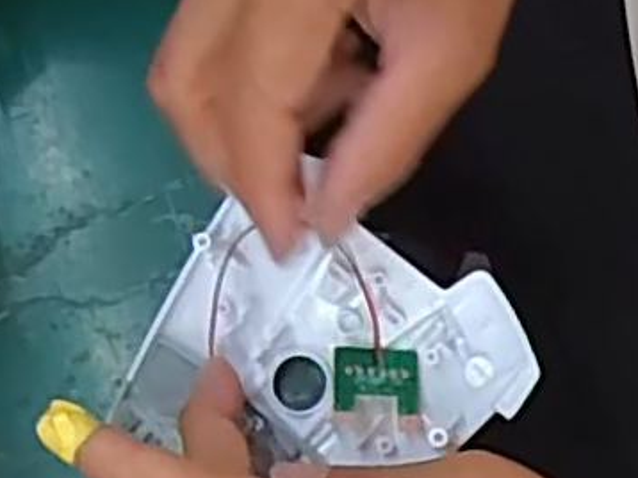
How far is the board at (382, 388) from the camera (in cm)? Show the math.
Edges: (333, 384), (420, 384)
True size: about 2.5 cm
Apparent size = 420 - 333 = 87 px
Focal length: about 1110 px
Depth = focal length * true size / apparent size = 1110 * 2.5 / 87 = 31.9 cm
